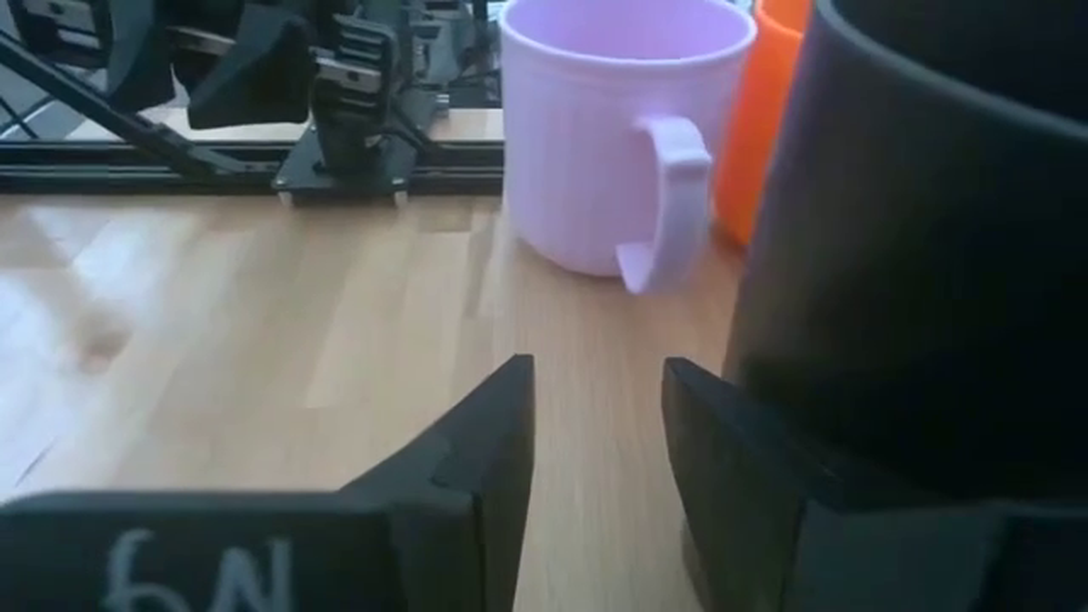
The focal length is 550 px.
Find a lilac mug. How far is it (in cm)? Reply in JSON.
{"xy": [621, 126], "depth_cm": 16.4}
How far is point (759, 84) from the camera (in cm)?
18.7
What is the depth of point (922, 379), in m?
0.07
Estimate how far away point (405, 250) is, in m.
0.47
